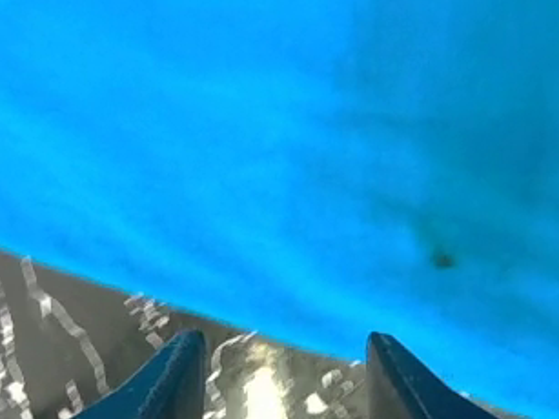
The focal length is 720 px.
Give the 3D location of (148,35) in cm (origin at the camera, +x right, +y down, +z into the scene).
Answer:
(-3.3, -4.4, 18.6)

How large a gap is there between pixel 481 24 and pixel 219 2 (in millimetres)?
63

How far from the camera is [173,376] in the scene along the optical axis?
0.377ft

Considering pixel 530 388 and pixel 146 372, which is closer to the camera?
pixel 146 372

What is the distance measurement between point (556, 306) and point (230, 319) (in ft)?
0.317

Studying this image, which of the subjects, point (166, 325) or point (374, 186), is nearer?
point (374, 186)

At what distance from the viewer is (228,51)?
0.174 metres

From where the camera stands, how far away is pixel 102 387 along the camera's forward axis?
0.273m

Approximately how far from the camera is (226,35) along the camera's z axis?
173mm

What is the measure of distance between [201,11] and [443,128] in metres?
0.065

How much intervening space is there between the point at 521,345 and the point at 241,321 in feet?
0.273

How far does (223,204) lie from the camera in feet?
0.643

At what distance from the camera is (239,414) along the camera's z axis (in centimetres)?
23.4

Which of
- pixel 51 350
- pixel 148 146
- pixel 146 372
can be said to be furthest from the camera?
pixel 51 350

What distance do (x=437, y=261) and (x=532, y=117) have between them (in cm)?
4.1

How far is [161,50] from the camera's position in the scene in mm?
185

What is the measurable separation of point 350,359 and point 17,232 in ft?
0.424

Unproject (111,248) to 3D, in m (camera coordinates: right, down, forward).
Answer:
(-0.054, 0.013, 0.230)

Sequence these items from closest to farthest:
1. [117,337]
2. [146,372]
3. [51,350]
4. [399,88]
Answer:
[146,372] → [399,88] → [117,337] → [51,350]

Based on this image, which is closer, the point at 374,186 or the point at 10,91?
the point at 374,186

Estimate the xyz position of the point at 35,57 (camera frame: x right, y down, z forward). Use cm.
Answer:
(-7.2, -4.4, 21.4)

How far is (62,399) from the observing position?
0.294m

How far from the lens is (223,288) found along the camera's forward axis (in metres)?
0.210
